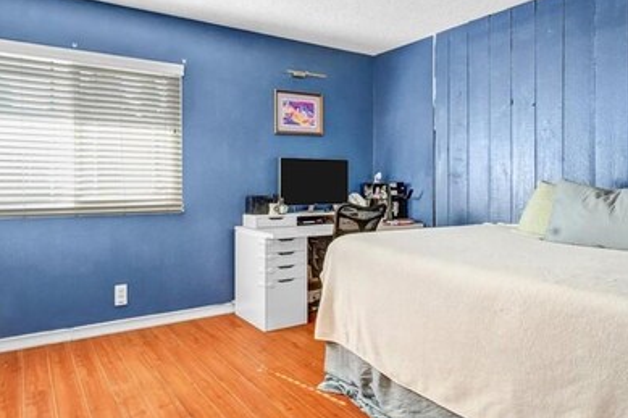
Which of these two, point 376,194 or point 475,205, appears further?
point 376,194

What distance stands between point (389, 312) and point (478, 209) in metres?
1.90

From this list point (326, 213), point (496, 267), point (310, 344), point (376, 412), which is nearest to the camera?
point (496, 267)

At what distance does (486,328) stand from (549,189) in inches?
62.8

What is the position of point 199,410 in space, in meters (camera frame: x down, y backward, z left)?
(1.03, -2.52, 0.57)

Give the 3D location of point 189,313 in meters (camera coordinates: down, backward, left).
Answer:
(0.87, -4.08, 1.02)

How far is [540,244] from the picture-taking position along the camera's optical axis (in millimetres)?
2477

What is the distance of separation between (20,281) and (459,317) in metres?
3.05

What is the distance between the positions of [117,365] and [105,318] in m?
0.71

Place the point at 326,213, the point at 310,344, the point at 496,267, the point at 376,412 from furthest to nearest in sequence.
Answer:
1. the point at 326,213
2. the point at 310,344
3. the point at 376,412
4. the point at 496,267

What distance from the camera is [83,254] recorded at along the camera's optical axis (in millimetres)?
3656

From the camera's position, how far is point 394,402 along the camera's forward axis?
228 cm

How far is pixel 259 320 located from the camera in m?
3.81

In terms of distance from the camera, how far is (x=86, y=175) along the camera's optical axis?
3.64m

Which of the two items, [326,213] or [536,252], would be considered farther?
[326,213]

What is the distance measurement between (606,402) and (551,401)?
7.5 inches

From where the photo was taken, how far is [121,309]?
12.5 ft

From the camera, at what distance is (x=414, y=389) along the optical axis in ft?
6.96

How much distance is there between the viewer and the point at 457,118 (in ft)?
13.0

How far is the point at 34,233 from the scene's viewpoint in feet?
11.5

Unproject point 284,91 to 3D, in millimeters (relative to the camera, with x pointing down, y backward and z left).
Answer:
(-1131, -4422, 259)

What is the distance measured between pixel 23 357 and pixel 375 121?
11.8 feet

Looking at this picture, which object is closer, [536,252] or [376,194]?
[536,252]
